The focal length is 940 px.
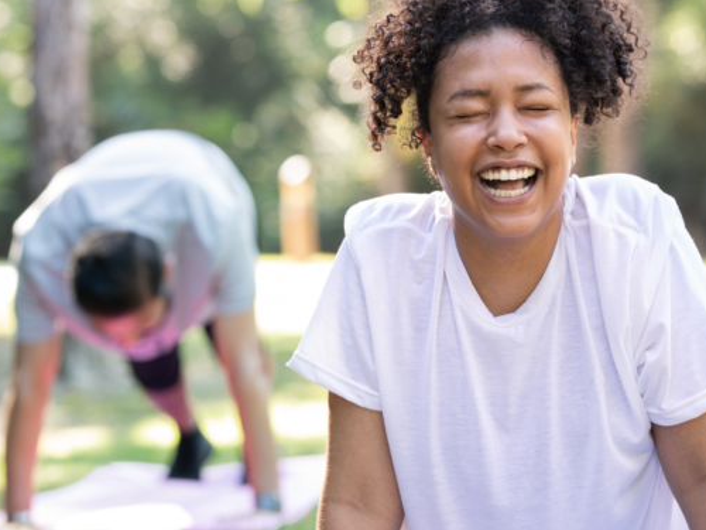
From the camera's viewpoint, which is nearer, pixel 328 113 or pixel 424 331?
pixel 424 331

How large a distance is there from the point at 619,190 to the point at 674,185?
670 inches

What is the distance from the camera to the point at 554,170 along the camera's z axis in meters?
1.83

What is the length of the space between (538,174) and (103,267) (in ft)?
6.70

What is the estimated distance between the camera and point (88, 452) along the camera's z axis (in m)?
5.47

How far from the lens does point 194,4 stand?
80.7 ft

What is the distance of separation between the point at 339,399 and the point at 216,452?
140 inches

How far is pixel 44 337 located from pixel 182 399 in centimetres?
104

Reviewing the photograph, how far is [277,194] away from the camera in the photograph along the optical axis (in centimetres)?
2418

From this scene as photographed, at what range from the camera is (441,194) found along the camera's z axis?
214 cm

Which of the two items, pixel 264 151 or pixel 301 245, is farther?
pixel 264 151

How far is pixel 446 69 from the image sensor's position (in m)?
1.90

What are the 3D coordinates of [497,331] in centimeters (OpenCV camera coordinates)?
(28, 13, 186)

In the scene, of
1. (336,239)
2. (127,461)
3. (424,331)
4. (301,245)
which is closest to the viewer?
(424,331)

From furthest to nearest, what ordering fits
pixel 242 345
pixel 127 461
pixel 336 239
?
1. pixel 336 239
2. pixel 127 461
3. pixel 242 345

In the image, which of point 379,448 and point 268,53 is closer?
point 379,448

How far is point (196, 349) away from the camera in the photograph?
994 cm

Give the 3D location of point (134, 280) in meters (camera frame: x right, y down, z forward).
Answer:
(-0.81, 0.06, 3.49)

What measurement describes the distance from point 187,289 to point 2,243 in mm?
19568

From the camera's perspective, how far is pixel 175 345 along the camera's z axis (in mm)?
4401

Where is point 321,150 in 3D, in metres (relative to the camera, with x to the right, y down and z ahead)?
(-0.86, -3.08, 25.43)

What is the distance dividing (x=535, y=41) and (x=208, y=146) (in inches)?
122

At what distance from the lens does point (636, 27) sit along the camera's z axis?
6.90ft
